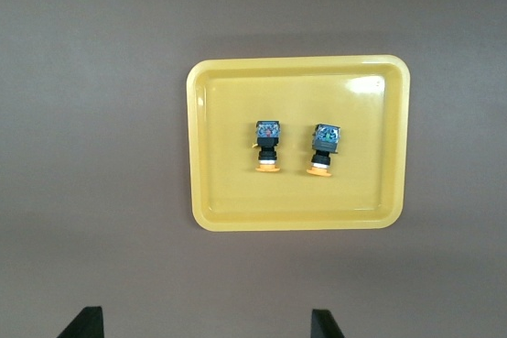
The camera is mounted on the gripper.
width of the yellow tray (m)	0.33
